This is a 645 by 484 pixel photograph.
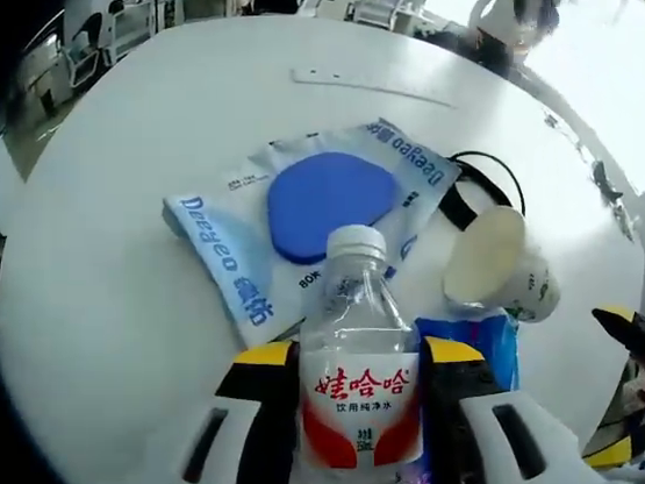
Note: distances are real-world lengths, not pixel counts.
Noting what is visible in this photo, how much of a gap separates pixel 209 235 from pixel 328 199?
83 millimetres

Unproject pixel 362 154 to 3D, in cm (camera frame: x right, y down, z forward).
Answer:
(3.3, -7.5, 20.1)

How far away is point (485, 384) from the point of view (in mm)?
57

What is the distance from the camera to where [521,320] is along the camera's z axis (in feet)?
0.42

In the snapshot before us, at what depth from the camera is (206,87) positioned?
248 mm

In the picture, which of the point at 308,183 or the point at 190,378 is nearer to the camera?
the point at 190,378

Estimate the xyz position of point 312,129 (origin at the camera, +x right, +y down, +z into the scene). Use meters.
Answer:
(-0.012, -0.110, 0.225)

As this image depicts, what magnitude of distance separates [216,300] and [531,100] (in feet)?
4.68

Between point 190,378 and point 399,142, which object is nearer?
point 190,378

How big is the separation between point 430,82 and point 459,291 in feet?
1.44

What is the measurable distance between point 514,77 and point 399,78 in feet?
7.26

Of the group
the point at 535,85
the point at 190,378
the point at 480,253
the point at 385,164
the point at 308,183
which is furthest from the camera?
the point at 535,85

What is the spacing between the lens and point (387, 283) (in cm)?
15.8

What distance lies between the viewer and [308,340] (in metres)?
0.09

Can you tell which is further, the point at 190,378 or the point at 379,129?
the point at 379,129

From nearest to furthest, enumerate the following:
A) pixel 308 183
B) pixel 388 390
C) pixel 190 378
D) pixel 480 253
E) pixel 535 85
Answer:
1. pixel 388 390
2. pixel 190 378
3. pixel 480 253
4. pixel 308 183
5. pixel 535 85

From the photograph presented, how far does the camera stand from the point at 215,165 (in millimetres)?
185

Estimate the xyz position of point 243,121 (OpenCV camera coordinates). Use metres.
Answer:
(-0.083, -0.119, 0.219)

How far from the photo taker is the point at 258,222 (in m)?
0.16

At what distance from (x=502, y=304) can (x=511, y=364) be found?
3.7 cm

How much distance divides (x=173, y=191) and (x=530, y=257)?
251 mm

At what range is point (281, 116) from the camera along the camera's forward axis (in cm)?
22.9

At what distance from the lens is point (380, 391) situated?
76 mm
